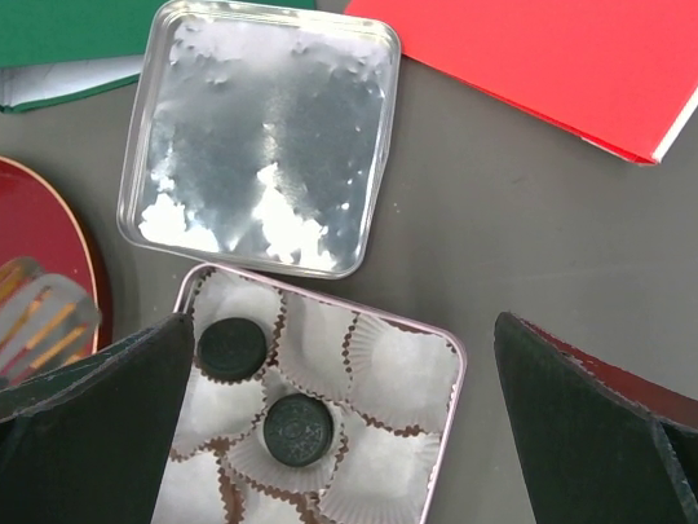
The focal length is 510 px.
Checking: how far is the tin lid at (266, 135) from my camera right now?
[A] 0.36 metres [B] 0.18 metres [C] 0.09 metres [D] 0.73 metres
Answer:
[A]
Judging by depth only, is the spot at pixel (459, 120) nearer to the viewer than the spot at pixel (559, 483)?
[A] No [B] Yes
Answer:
[A]
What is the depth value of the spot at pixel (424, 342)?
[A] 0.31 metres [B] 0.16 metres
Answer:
[A]
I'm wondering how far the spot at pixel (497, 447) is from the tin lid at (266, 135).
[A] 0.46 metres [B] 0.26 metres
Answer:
[B]
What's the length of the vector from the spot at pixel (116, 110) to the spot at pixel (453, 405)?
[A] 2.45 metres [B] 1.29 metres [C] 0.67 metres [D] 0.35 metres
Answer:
[D]
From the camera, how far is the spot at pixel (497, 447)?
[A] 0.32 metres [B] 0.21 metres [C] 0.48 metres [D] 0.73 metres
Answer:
[A]
